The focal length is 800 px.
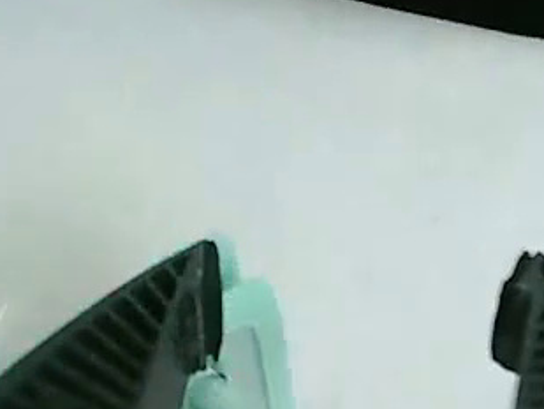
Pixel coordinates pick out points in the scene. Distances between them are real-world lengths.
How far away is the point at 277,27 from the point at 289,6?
19 millimetres

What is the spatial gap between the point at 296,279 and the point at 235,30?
0.171 meters

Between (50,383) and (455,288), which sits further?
(455,288)

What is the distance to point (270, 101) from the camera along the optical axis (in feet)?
1.486

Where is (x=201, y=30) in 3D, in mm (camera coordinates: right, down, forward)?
(-43, -107, 486)

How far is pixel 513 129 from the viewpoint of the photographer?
1.408 ft

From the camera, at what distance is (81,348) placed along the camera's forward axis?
107 millimetres

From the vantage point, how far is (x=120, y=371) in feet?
0.342

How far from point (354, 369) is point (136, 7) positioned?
270 mm

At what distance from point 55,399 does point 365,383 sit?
0.281 meters

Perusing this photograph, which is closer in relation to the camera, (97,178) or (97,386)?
(97,386)

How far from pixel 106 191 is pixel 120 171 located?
14mm

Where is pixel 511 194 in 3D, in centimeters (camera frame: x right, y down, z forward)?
(12.1, -0.5, 40.9)

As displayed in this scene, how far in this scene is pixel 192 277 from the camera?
0.126m

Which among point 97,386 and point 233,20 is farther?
point 233,20

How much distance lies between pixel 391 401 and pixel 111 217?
169mm

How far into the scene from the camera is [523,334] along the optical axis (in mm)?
114

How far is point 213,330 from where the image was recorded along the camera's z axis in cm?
13.3

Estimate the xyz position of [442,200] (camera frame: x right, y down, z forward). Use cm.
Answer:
(8.7, -0.2, 41.1)

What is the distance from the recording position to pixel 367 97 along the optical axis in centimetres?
44.8

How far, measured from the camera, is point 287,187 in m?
0.421
